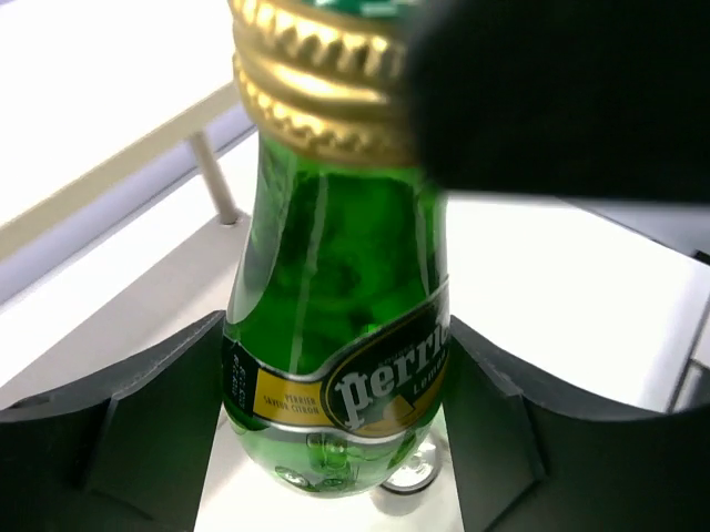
**Question:** Depth estimate for the spot at <262, 195>, please. Give it in inches.
**Answer:** Approx. 3.5 inches.

**Question:** please estimate depth for the spot at <577, 282>
Give it in inches.
**Answer:** Approx. 21.8 inches.

**Question:** How much distance separates the camera from the spot at <210, 103> (inches)?
**Answer:** Approx. 8.9 inches.

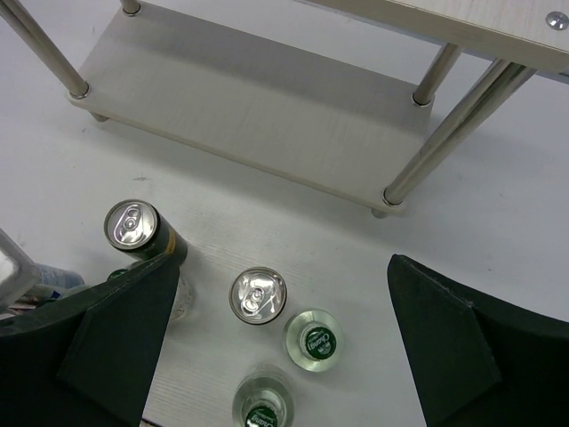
**Question:** Depth estimate for the spot at <332, 128>, please. Give it in inches.
**Answer:** Approx. 19.0 inches.

**Question:** please estimate depth for the spot at <271, 229>
Give it in inches.
**Answer:** Approx. 19.9 inches.

**Question:** How much distance separates the camera from the spot at <88, 81> (inches)?
**Answer:** Approx. 19.6 inches.

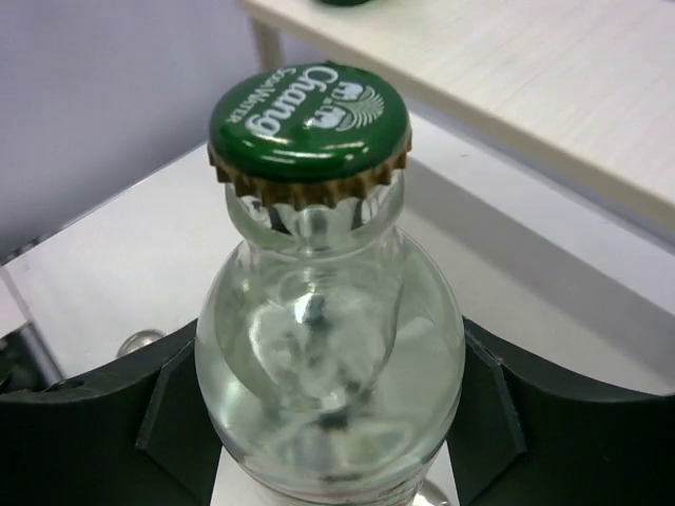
**Question:** Depth estimate for the spot at <627, 65>, please. Give it in inches.
**Answer:** Approx. 9.9 inches.

**Question:** please estimate depth for the spot at <218, 332>
Give it in inches.
**Answer:** Approx. 3.6 inches.

**Question:** How much distance separates the camera from the spot at <460, 263> (inches)?
**Answer:** Approx. 20.2 inches.

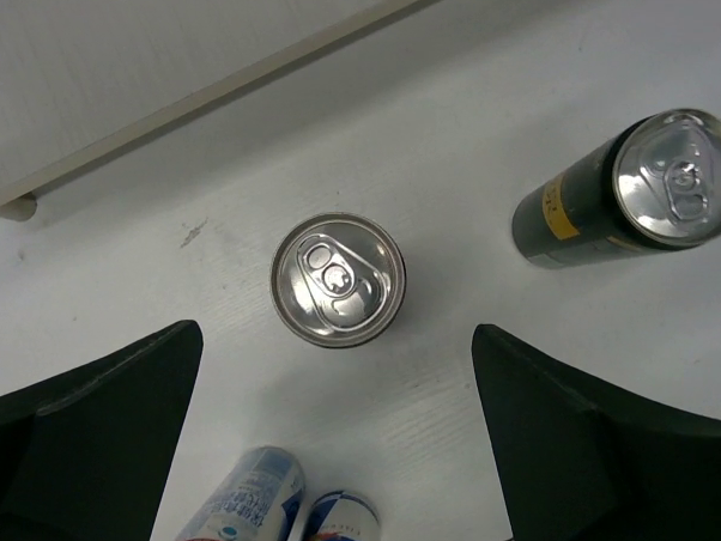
**Question:** Depth estimate for the spot at <343, 135>, please. Give it in inches.
**Answer:** Approx. 13.2 inches.

**Question:** please estimate depth for the spot at <309, 406>
Give it in inches.
**Answer:** Approx. 12.8 inches.

**Question:** How much distance separates the camera from the spot at <195, 176> (inches)?
**Answer:** Approx. 13.3 inches.

